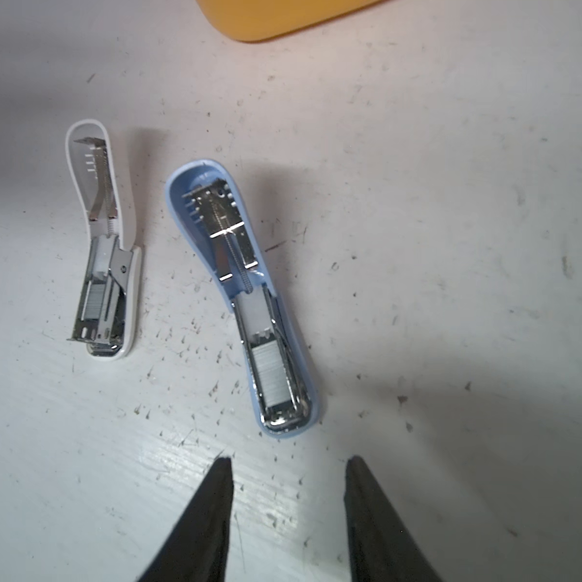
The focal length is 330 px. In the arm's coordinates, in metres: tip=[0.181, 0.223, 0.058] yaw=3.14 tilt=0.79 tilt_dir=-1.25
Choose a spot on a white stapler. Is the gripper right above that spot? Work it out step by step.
White stapler: pixel (85, 151)
Spot straight below the gripper: (319, 444)
Gap right in the image ≈ -0.107 m
Gap up in the image ≈ 0.129 m
Image right, in the arm's axes = (cos(yaw), sin(yaw)) = (cos(3.14), sin(3.14)) = (-1.000, 0.002)
Image up, in the arm's axes = (-sin(yaw), cos(yaw)) = (-0.002, -1.000)
Move = gap right × image right + gap up × image up = -0.107 × (-1.000, 0.002) + 0.129 × (-0.002, -1.000) = (0.107, -0.129) m
New position = tip + move = (0.181, 0.223) + (0.107, -0.129) = (0.288, 0.094) m
Length of the move = √(0.107² + (-0.129)²) = 0.168 m
Lined up (within 0.02 m)? 0.168 ≥ 0.02, so no
